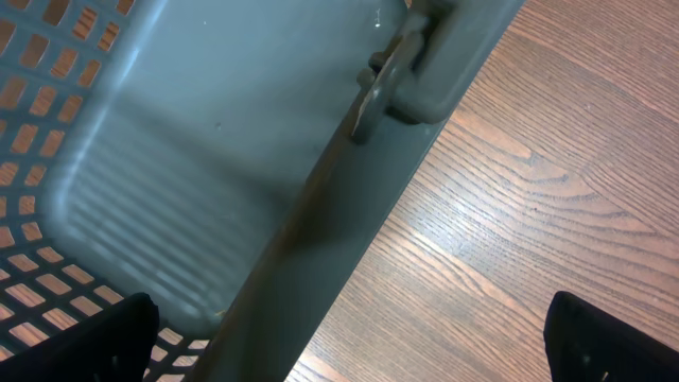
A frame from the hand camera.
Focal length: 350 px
Prompt: Does the spot at x=275, y=161 fall at a range of less than 0.8 meters from the camera? Format: JSON
Response: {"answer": true}

Prompt: Estimate depth: the spot at x=480, y=104. Give it in m. Roughly is fine. Format: JSON
Response: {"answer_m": 0.32}

Prompt: What's the distance from my viewpoint to the spot at x=594, y=134, in m? Roughly is fine. Format: JSON
Response: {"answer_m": 0.31}

Prompt: Depth of the spot at x=402, y=276 from the viewer, in m? Roughly is fine. Format: JSON
Response: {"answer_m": 0.34}

Prompt: Give me the range from the camera to the spot at x=31, y=59. Give it in m. Roughly is fine. Format: JSON
Response: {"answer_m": 0.26}

